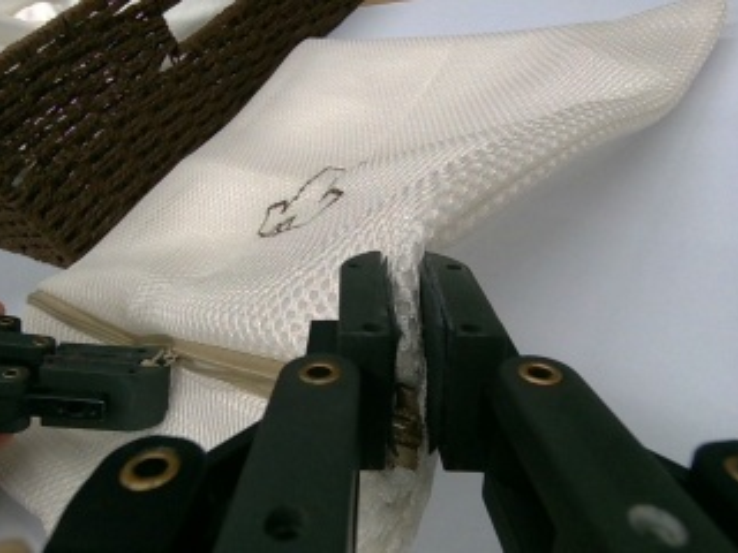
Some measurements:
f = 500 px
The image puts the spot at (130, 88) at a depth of 31.3 centimeters.
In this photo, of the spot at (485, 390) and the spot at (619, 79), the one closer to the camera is the spot at (485, 390).
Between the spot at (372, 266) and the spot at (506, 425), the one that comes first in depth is the spot at (506, 425).
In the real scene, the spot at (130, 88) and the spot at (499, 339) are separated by 31.9 centimeters, point to point.
